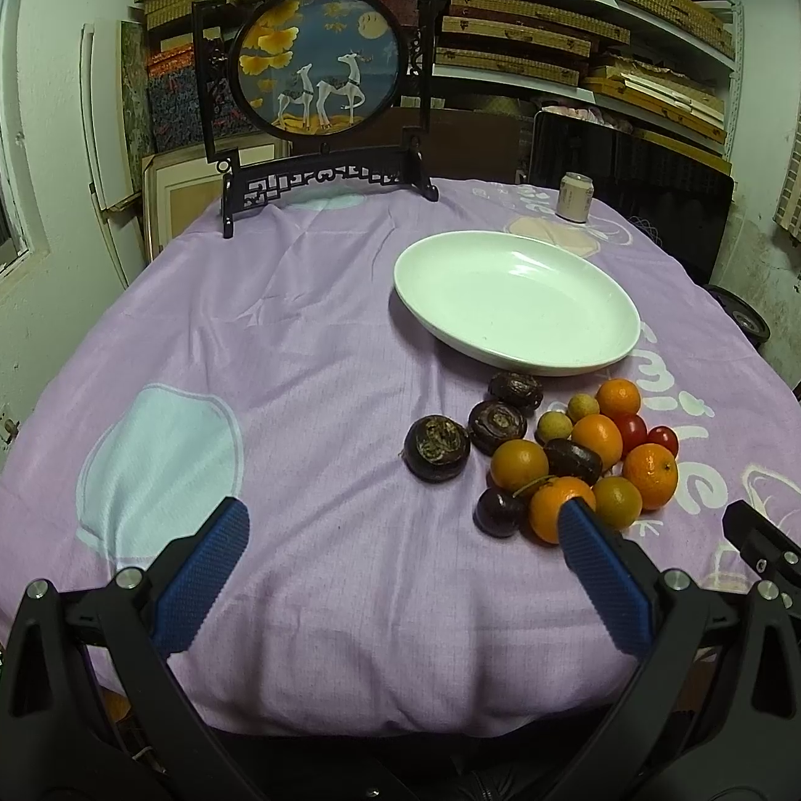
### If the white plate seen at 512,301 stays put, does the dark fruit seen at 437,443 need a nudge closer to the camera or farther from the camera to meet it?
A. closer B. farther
B

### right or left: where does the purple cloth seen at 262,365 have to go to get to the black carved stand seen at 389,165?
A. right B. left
A

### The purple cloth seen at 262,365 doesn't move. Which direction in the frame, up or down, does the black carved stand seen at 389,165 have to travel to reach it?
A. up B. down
B

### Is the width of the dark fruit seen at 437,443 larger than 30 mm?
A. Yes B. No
A

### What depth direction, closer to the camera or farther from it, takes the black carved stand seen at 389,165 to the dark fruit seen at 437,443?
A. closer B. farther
A

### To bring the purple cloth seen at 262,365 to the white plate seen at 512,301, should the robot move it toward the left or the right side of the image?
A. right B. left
A

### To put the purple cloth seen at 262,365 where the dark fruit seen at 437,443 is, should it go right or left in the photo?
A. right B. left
A

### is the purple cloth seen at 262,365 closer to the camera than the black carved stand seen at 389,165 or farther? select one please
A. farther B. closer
B

